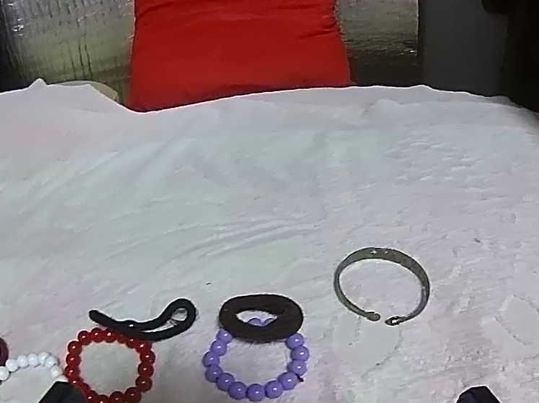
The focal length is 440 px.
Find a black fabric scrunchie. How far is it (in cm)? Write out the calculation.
Pixel: (289, 316)
Opposite edges: (218, 318), (303, 318)
Size in pixels = 303 - 218 = 85 px
True size ≈ 5.2 cm
Depth = focal length * true size / size in pixels = 440 * 5.2 / 85 = 26.9 cm
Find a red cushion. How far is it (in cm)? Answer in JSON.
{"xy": [237, 18], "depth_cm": 71.4}
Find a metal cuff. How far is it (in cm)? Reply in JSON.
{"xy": [389, 254], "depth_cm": 30.7}
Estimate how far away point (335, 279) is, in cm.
29.3
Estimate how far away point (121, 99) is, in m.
0.99
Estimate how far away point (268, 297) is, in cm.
28.1
